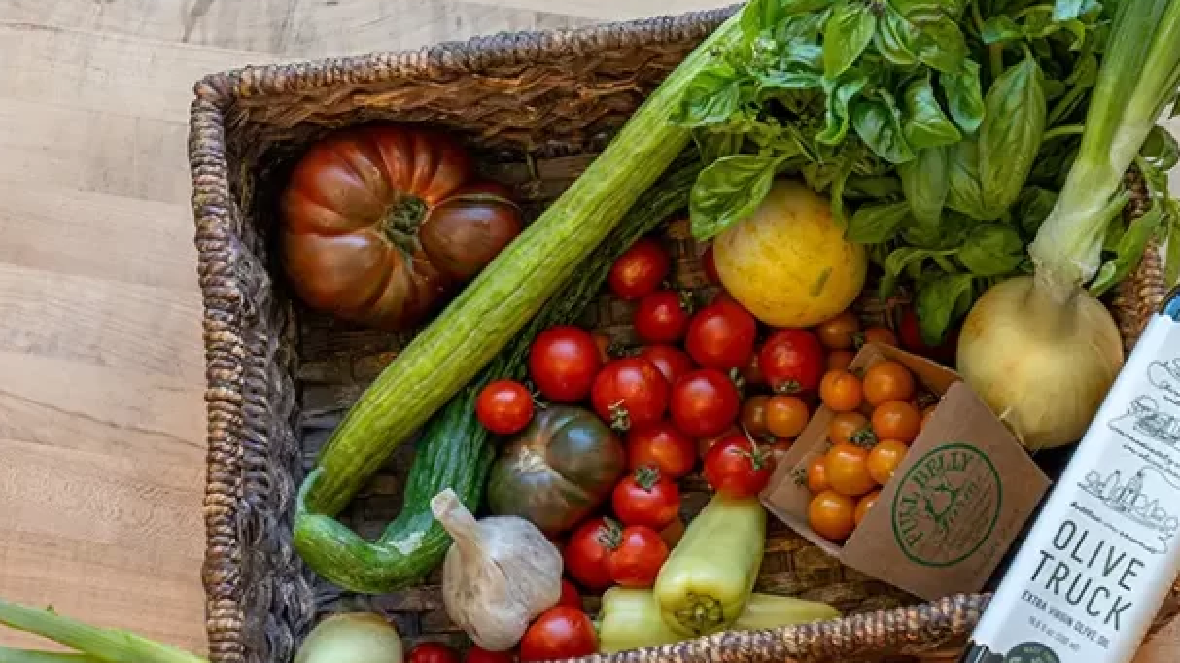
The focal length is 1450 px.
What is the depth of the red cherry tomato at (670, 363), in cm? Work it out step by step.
Edges: (643, 346), (676, 383)
Real size ≈ 3.7 cm
Size in the image = √((676 - 643)² + (383 - 346)²) = 50 px
Depth = focal length · real size / size in the image = 1450 · 3.7 / 50 = 107.3 cm
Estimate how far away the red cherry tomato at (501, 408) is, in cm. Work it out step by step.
Edges: (474, 407), (536, 407)
Real size ≈ 4.5 cm
Size in the image = 536 - 474 = 62 px
Depth = focal length · real size / size in the image = 1450 · 4.5 / 62 = 105.2 cm
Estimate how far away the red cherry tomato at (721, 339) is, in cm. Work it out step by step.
Edges: (721, 298), (722, 371)
Real size ≈ 5.4 cm
Size in the image = √((722 - 721)² + (371 - 298)²) = 73 px
Depth = focal length · real size / size in the image = 1450 · 5.4 / 73 = 107.3 cm
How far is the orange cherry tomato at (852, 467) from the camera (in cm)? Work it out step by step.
Edges: (849, 443), (849, 496)
Real size ≈ 3.7 cm
Size in the image = 496 - 443 = 53 px
Depth = focal length · real size / size in the image = 1450 · 3.7 / 53 = 101.2 cm
